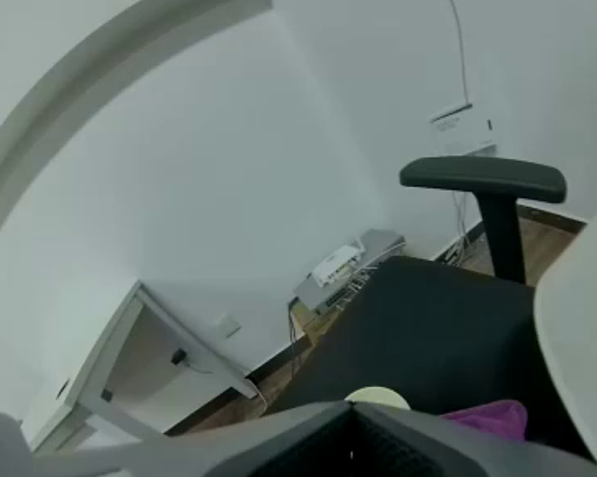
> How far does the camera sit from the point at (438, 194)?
97.3 cm
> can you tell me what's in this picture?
a tilted wrist-camera view of a room corner with an office chair, some networking gear with cables by the wall, and a white table or desk off to the left.
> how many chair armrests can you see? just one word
one
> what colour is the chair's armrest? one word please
black
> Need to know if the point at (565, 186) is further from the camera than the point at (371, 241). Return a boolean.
false
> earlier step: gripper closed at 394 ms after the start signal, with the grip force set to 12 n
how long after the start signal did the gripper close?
it closed 394 ms after the start signal.
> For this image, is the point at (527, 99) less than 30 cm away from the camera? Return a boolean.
false
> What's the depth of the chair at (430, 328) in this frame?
32.0 cm
